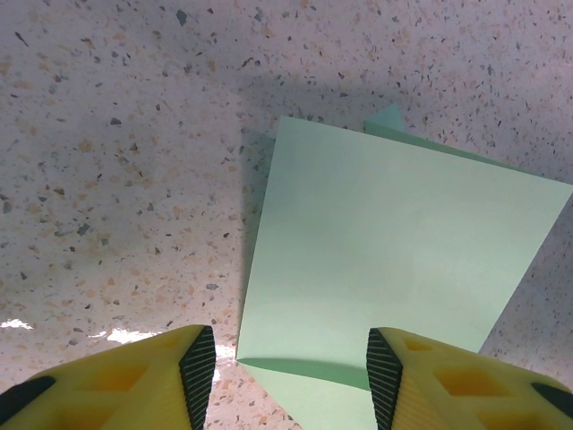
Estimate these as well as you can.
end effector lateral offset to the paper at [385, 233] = Right 0.032 m
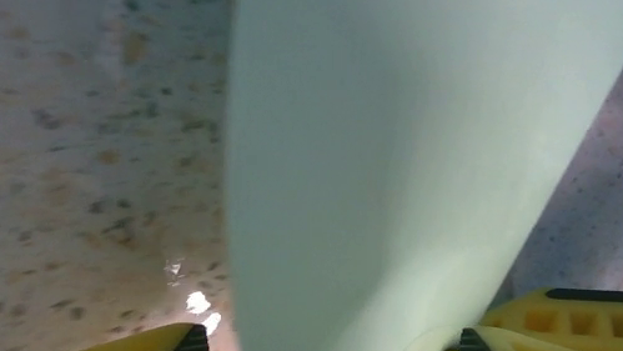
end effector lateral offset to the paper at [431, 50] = Right 0.024 m
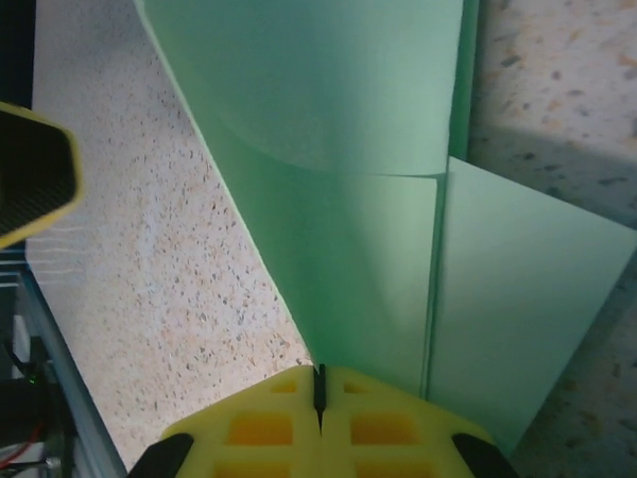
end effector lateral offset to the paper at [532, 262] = Right 0.037 m
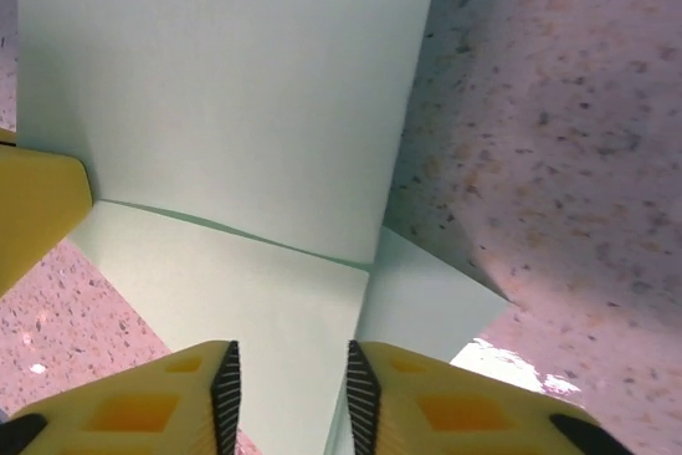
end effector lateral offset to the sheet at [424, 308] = Right 0.037 m
